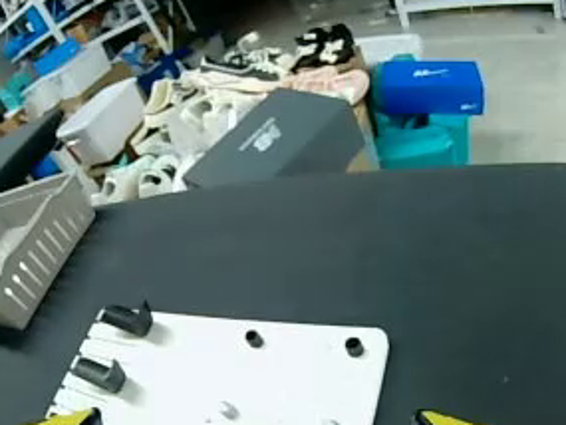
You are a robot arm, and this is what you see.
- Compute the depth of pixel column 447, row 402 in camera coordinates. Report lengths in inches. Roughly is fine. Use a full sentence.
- The camera sees pixel column 447, row 402 at a depth of 9 inches.
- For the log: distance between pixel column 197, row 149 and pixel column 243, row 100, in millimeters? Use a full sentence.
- The straight-line distance between pixel column 197, row 149 and pixel column 243, row 100 is 182 millimeters.
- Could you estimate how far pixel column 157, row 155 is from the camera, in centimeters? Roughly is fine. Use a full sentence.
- The distance between the lens and pixel column 157, row 155 is 116 centimeters.
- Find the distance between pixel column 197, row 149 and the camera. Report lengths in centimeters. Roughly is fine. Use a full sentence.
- Measured from the camera, pixel column 197, row 149 is 104 centimeters away.
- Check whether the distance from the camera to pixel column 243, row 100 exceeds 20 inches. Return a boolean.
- True
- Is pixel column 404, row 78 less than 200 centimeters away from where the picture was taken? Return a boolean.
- True
